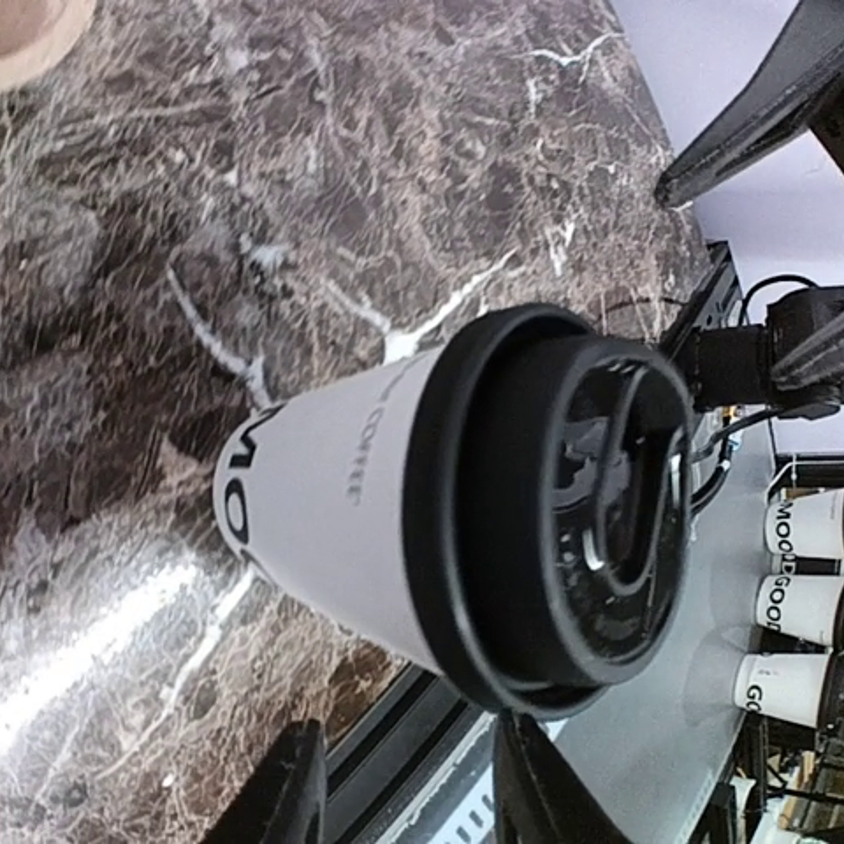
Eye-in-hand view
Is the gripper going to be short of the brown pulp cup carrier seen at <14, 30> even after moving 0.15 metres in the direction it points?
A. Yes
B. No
B
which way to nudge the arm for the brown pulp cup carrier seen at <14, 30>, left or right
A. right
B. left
B
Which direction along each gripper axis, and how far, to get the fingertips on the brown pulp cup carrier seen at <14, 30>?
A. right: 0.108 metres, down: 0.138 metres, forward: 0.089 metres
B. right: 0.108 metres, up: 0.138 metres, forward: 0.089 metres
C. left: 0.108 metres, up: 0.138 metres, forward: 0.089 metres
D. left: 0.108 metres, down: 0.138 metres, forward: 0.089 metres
C
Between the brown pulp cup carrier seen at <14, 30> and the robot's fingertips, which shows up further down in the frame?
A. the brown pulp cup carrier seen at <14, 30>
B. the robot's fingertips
B
